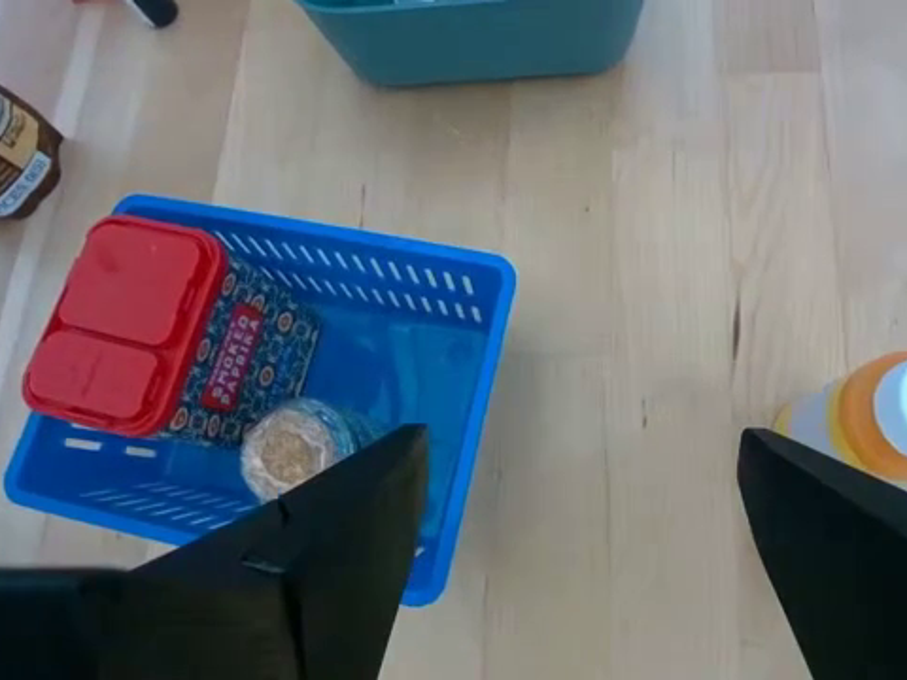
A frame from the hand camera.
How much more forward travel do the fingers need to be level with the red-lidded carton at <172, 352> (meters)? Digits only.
0.073
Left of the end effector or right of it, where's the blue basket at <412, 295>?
left
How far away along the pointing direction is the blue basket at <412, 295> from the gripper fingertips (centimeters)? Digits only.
13.6
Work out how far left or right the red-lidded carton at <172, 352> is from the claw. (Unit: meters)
left: 0.116
